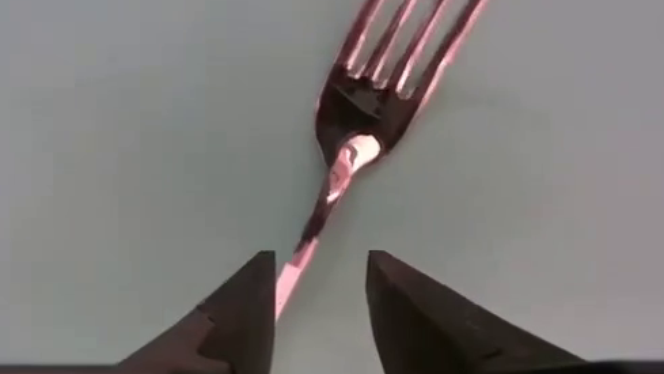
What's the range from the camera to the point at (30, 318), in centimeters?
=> 13.8 cm.
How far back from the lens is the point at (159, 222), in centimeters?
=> 13.1 cm.
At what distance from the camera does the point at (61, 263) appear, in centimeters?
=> 13.3 cm.
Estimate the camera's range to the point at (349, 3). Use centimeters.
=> 11.8 cm.
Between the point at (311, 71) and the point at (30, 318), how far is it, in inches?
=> 4.8 in.
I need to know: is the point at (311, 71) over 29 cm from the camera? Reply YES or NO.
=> NO.
